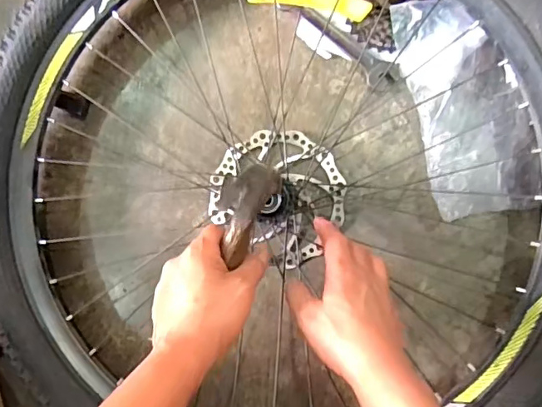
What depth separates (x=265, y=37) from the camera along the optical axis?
589 millimetres

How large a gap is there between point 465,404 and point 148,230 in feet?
1.25

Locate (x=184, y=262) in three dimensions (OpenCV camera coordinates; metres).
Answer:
(-0.070, 0.048, 0.417)

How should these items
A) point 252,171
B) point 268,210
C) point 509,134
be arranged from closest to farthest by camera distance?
1. point 252,171
2. point 268,210
3. point 509,134

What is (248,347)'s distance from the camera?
22.99 inches

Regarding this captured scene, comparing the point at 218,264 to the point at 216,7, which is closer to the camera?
the point at 218,264

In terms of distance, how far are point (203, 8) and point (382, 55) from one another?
213 millimetres

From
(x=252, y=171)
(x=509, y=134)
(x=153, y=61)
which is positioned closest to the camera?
(x=252, y=171)

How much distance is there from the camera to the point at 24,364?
1.742 feet

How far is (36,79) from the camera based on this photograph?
54.3 cm

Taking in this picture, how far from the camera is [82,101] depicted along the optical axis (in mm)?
597

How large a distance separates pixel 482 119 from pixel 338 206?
17.4 cm

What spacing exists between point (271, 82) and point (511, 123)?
25.9cm

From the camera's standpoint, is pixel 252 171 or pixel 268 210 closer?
pixel 252 171

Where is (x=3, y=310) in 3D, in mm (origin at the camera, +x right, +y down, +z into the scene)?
(-284, 114, 535)

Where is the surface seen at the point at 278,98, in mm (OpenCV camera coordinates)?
(8, -118, 585)

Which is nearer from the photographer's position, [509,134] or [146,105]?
[509,134]

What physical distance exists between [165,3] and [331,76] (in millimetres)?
215

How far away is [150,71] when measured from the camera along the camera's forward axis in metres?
0.61

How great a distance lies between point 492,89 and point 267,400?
0.42m

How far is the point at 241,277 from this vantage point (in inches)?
16.34

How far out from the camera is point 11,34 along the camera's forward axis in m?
0.54

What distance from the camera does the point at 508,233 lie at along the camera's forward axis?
55.5 centimetres
